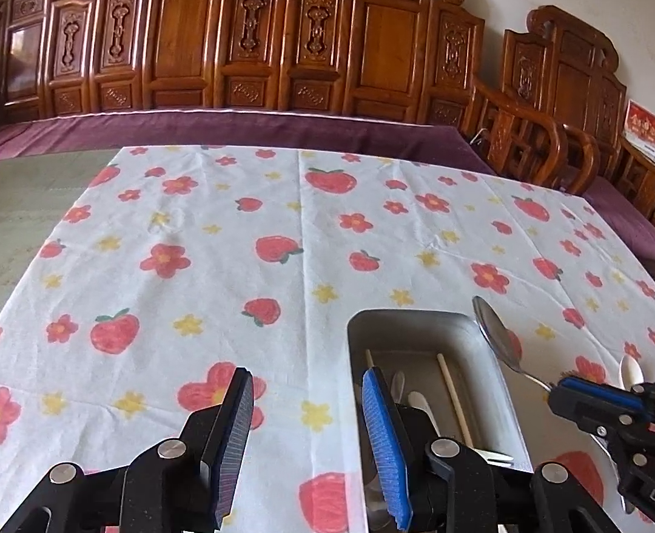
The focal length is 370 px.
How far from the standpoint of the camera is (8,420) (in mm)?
207

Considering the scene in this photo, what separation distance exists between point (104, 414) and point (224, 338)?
0.414 feet

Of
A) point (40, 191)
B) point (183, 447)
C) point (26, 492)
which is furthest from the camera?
point (40, 191)

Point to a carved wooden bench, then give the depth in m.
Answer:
(286,42), 1.081 m

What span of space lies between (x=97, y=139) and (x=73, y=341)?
86.3 cm

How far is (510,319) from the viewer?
1.265 ft

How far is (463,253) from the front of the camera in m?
0.471

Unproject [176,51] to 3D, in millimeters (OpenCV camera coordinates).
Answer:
(-505, -746, 1054)

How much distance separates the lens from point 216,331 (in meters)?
0.323

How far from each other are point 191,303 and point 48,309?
0.160m

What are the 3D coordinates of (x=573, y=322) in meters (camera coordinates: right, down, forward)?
(0.316, 0.067, 0.399)

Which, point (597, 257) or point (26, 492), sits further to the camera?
point (597, 257)

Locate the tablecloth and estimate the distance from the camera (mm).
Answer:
(165, 297), 342 mm

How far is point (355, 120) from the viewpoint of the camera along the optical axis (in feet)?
3.806

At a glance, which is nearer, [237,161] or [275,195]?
[275,195]

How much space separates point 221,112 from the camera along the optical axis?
109.8 cm

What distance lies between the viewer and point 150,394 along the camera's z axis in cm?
26.1

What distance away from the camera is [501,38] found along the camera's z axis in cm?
113.1

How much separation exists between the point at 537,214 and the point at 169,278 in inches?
24.12
